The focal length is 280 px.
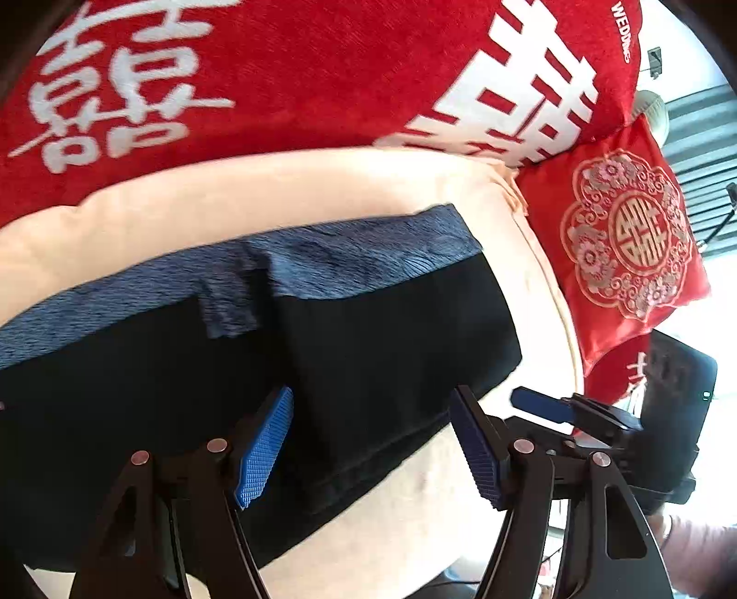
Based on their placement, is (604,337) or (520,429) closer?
(520,429)

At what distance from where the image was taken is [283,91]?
0.507 ft

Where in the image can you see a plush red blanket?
(300, 69)

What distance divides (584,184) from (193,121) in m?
0.546

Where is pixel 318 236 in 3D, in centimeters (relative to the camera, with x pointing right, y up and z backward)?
(-3.6, 5.2, -19.0)

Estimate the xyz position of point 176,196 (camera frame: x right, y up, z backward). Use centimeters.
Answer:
(-15.5, 9.1, -17.3)

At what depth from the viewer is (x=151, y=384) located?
0.417 feet

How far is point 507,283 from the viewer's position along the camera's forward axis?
1.100ft

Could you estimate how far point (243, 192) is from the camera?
0.201m

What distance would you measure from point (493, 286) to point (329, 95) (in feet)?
0.694

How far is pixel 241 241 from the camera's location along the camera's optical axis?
0.173 meters

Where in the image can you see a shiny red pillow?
[631, 240]

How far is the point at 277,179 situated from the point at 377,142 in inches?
5.08

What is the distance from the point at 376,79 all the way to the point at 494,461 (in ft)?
0.848

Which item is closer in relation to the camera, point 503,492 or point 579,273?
point 503,492

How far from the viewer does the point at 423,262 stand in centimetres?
19.9

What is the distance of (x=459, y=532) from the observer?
8.88 inches

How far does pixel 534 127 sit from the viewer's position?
0.313m

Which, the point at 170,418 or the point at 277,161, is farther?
the point at 277,161
